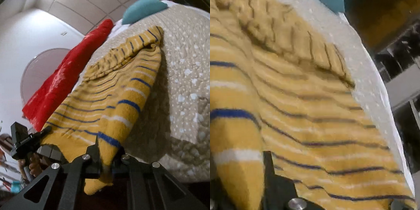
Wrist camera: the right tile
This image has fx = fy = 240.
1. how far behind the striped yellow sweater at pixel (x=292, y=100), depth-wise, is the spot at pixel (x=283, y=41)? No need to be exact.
About 66 mm
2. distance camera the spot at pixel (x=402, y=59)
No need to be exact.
About 2627 mm
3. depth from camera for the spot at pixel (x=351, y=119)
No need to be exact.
About 408 mm
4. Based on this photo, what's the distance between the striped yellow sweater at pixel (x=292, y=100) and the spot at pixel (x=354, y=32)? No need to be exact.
About 776 mm
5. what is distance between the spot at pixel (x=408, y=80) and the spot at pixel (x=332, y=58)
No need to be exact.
About 1831 mm
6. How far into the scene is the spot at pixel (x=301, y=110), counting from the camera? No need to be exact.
About 357 mm
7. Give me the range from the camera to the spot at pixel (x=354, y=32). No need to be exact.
About 1029 mm
